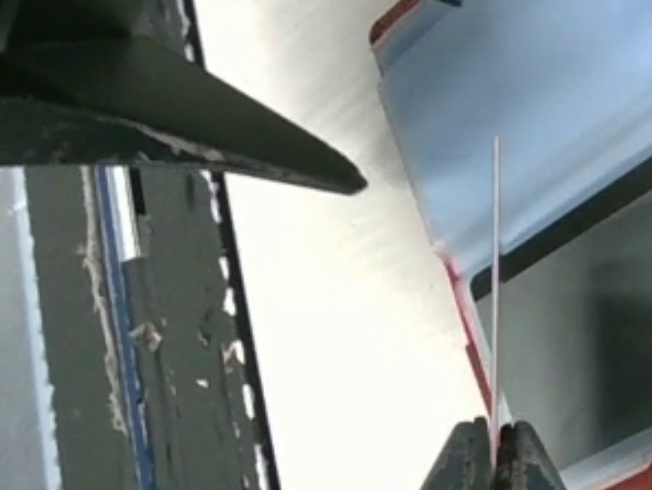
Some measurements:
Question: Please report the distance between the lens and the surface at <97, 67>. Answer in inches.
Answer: 9.9 inches

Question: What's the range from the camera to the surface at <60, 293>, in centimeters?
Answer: 39.6 centimeters

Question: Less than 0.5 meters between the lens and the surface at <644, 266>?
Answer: Yep

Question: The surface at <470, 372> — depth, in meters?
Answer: 0.241 meters

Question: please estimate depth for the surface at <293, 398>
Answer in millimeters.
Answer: 292 millimeters

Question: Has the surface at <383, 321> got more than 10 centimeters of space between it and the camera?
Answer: Yep

